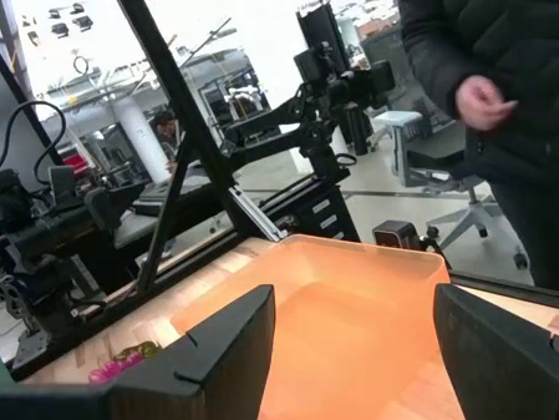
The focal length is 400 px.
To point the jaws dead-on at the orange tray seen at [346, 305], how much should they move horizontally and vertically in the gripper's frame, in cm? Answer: right by 1.8, then down by 17.4
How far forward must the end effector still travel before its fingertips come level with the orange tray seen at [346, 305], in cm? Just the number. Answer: 28.7
